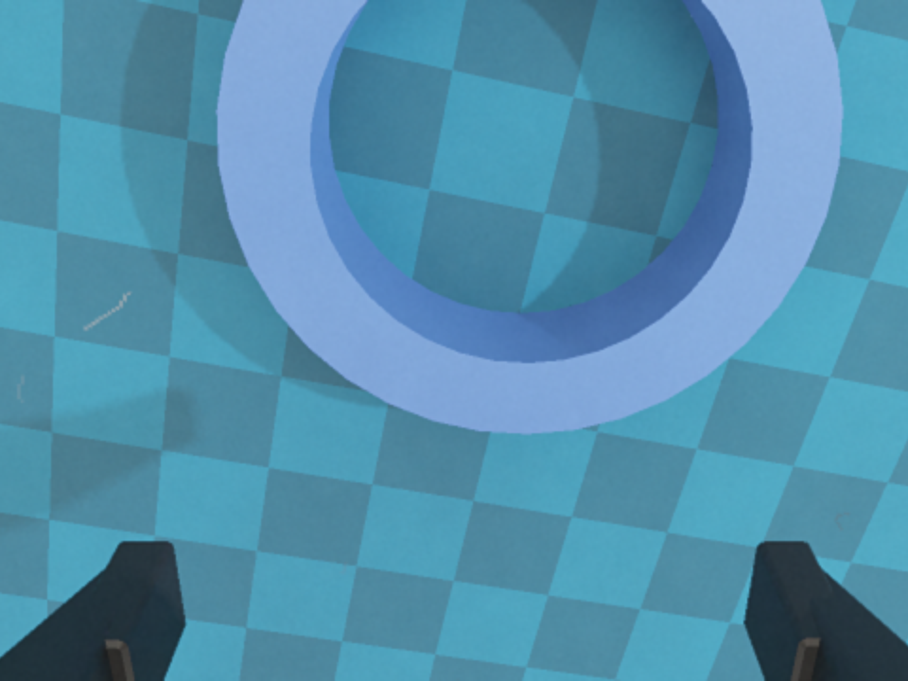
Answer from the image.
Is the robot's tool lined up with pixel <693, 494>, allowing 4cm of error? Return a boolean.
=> False
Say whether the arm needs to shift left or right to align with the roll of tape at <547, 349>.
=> Right
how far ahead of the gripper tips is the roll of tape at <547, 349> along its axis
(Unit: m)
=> 0.077m
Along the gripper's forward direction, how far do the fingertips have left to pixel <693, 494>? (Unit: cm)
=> 9.6cm
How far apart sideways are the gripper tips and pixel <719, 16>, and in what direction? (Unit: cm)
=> 4.1cm to the right
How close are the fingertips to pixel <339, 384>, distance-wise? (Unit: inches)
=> 4.0in
